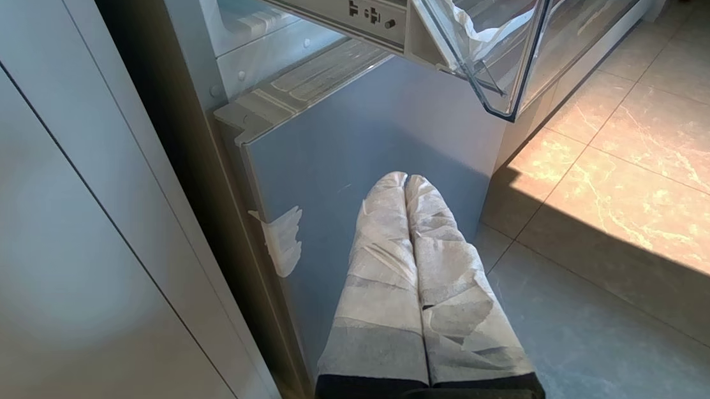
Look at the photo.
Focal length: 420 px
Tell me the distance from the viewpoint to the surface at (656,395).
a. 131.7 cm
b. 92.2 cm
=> b
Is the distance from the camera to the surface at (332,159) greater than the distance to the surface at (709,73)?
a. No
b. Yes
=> a
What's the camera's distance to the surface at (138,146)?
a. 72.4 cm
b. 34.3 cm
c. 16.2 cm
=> b
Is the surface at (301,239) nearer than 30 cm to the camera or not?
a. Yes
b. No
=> b
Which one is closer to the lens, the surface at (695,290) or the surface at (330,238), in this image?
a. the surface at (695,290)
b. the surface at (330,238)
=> b
